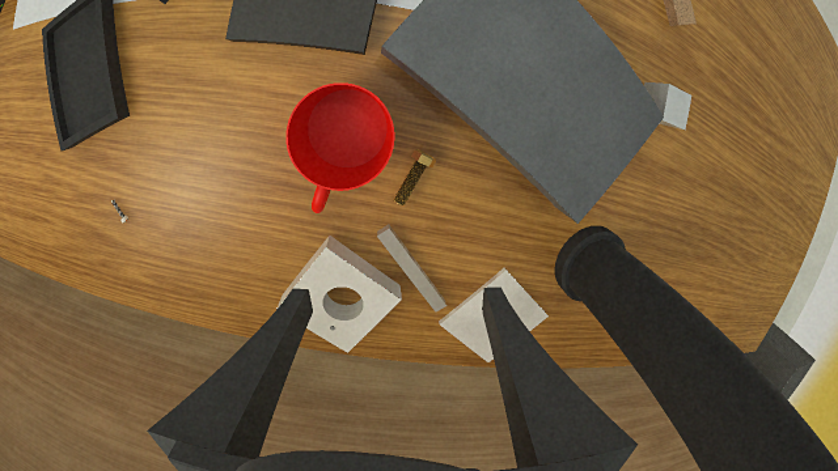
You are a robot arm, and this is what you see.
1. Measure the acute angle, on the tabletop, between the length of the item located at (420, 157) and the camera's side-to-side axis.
61 deg
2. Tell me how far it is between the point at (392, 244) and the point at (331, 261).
6 cm
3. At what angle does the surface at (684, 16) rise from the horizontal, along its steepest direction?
2 deg
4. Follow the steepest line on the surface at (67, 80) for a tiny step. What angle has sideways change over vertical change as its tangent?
90 deg
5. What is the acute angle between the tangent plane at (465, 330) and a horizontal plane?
0 deg
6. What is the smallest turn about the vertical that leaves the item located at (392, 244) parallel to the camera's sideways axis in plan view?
58 deg
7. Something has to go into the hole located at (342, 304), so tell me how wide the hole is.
4 cm
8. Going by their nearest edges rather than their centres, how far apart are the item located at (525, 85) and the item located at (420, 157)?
4 cm
